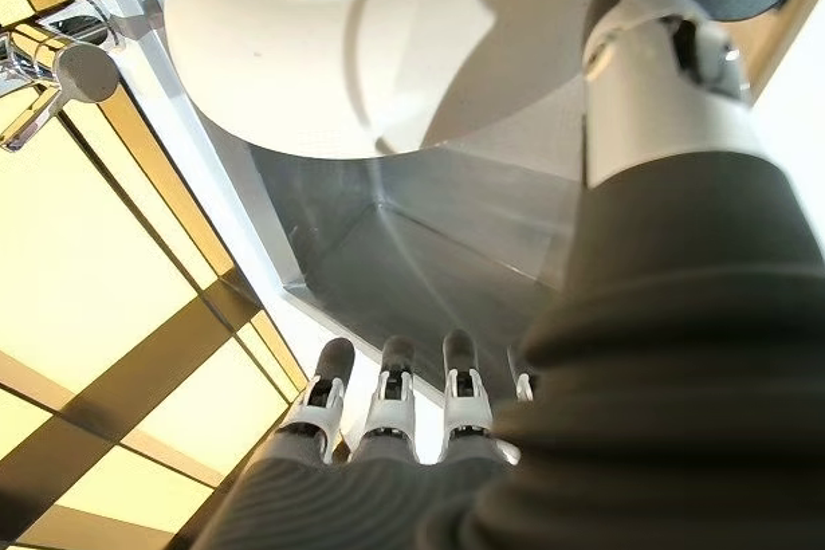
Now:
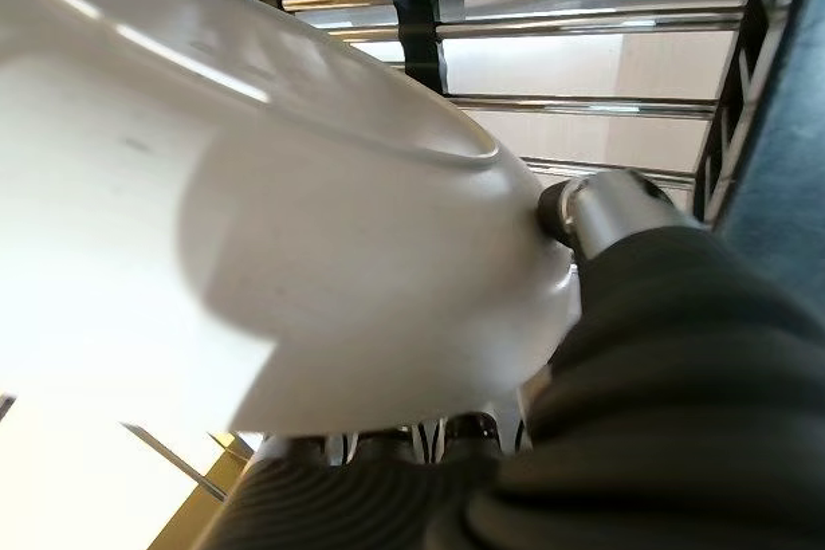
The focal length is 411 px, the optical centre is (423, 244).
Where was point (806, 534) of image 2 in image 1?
on the gripper
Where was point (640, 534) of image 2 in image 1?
on the gripper
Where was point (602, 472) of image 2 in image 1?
on the gripper
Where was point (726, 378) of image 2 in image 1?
on the gripper
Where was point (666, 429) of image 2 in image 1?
on the gripper
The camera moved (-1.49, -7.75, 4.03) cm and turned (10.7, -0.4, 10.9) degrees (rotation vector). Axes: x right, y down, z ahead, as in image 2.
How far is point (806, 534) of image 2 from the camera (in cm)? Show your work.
Match in image 1: it moves with the camera, so can't triangulate
Estimated depth ≈ 3.6 cm
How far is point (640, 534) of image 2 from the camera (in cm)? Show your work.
Match in image 1: it moves with the camera, so can't triangulate
Estimated depth ≈ 4.1 cm
